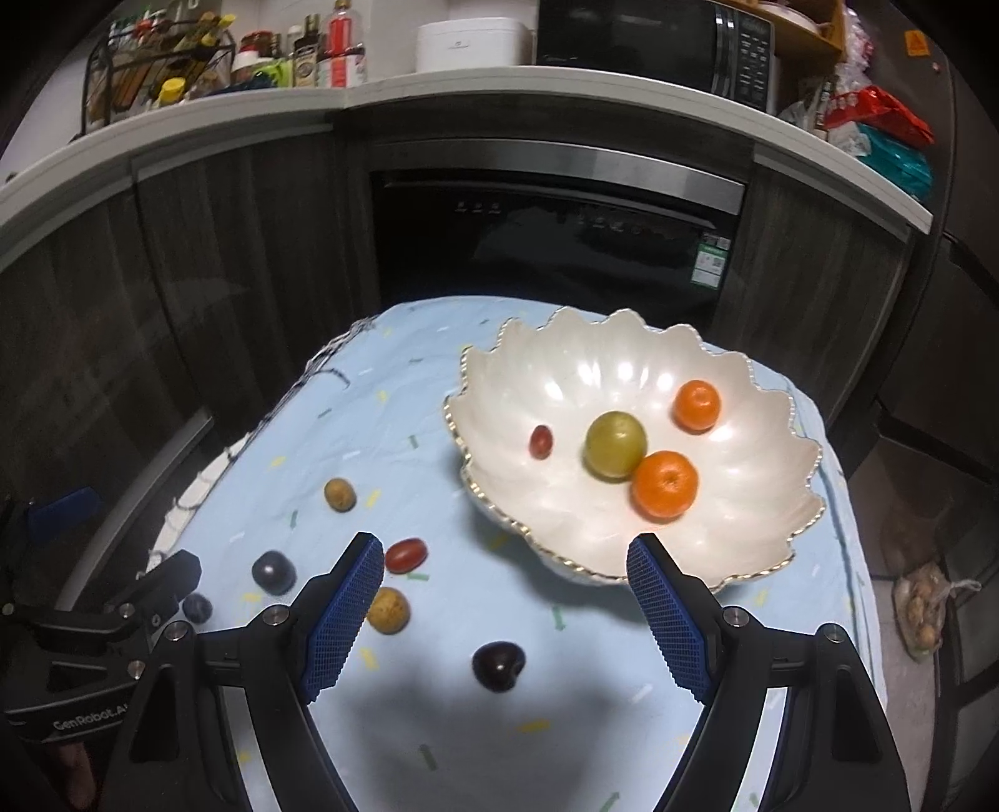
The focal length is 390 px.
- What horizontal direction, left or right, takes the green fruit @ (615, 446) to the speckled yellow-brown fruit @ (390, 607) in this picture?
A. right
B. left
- B
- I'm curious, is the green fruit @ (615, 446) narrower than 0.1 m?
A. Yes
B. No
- A
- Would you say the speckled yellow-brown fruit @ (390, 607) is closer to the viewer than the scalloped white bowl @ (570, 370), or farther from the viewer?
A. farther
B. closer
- B
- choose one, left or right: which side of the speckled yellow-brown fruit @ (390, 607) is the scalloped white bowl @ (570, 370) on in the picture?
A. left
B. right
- B
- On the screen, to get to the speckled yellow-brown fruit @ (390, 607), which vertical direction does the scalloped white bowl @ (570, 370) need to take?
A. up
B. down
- B
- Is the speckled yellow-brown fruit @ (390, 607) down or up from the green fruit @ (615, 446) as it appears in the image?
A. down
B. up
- A
